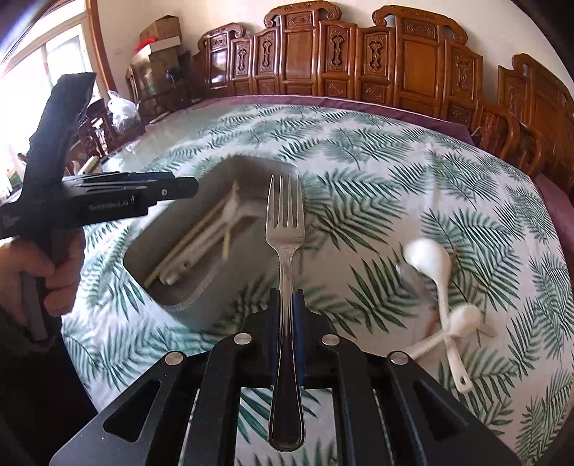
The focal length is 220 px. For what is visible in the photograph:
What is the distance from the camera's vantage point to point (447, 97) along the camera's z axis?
2.291 ft

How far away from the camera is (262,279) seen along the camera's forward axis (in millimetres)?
219

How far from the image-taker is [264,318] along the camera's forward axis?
98mm

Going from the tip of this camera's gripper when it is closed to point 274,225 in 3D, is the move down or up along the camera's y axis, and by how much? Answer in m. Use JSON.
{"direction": "up", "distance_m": 0.048}

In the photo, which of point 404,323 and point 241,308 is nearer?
point 404,323

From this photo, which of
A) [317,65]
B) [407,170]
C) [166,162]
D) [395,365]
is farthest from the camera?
[317,65]

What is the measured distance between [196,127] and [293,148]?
40.9 centimetres

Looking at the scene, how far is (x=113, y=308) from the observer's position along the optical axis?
8.15 inches

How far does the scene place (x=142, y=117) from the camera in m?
1.27

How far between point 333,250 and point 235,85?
1.64m

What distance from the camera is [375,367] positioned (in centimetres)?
6.9

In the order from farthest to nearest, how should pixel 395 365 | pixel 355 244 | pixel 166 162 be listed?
pixel 166 162 > pixel 355 244 > pixel 395 365

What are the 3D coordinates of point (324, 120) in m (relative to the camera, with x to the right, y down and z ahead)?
(0.095, -0.302, 0.483)

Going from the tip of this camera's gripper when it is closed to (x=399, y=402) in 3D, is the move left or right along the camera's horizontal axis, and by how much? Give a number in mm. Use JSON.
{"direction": "right", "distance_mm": 34}

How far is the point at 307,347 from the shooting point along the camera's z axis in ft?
0.26

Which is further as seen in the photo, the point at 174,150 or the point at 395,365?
the point at 174,150

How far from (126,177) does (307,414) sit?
0.26 m

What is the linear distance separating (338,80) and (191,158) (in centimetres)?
103.6

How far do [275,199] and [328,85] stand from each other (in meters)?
1.24

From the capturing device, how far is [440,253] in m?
0.18

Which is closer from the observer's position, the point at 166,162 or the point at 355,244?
the point at 355,244

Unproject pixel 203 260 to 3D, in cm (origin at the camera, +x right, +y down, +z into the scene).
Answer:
(-9.3, 2.1, 23.7)

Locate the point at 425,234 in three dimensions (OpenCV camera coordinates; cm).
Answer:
(16.9, -0.9, 22.9)

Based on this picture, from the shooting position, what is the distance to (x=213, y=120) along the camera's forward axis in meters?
0.61

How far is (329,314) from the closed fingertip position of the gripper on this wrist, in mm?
75

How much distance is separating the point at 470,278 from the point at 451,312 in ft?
0.18

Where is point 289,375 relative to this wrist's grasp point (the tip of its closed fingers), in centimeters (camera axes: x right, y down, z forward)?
(0.0, 1.5, -5.5)
